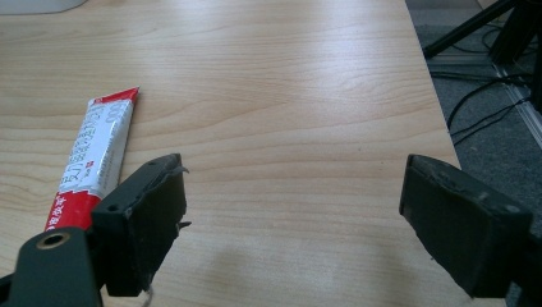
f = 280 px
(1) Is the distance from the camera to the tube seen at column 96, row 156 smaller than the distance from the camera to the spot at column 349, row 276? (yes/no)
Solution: No.
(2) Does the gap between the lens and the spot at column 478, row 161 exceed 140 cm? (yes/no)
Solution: No.
